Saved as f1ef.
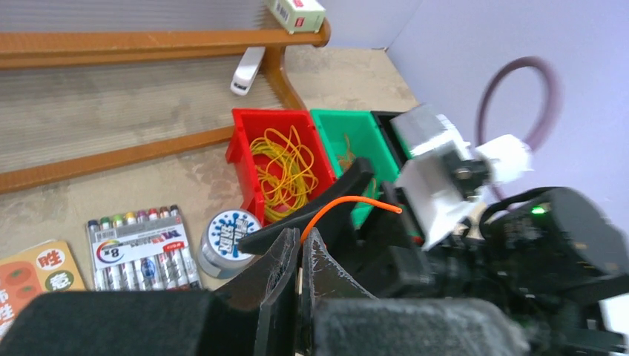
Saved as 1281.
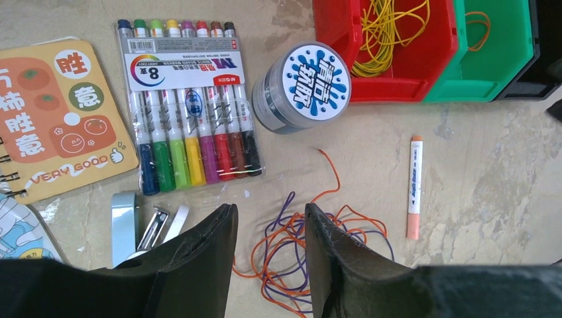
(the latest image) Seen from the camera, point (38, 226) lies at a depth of twenty centimetres.
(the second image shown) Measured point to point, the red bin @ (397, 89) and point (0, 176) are thirty-three centimetres apart.
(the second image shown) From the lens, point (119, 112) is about twenty-two centimetres away.
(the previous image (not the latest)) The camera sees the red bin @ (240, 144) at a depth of forty-one centimetres.
